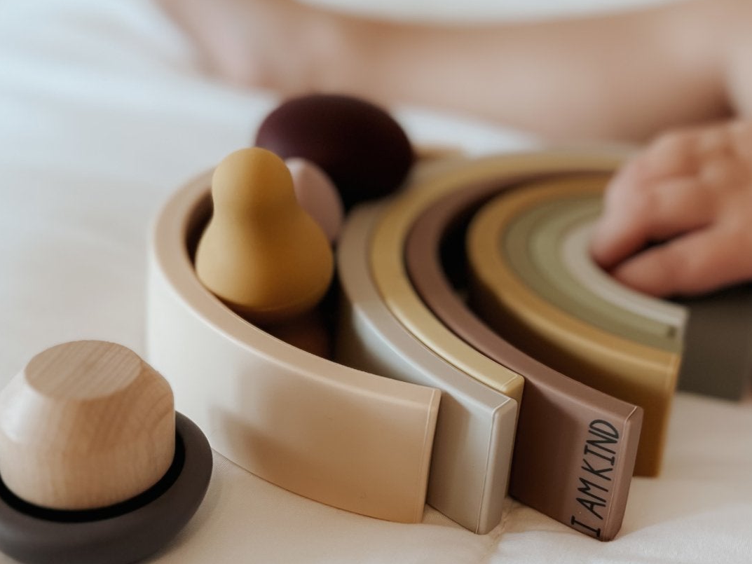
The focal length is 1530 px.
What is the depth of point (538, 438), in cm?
41.3
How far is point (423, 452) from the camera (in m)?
0.400
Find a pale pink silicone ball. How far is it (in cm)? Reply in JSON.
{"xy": [317, 195], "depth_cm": 47.7}
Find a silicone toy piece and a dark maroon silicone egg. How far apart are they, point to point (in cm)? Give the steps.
Silicone toy piece: pixel (283, 389), depth ≈ 40.4 cm
Dark maroon silicone egg: pixel (342, 142), depth ≈ 50.0 cm
Offset in the image plane ≈ 6.8 cm
Depth offset = 50.0 - 40.4 = 9.6 cm
Distance = sqrt(offset in the image plane^2 + depth offset^2) = sqrt(6.8^2 + 9.6^2) = 11.8 cm
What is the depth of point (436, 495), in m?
0.414
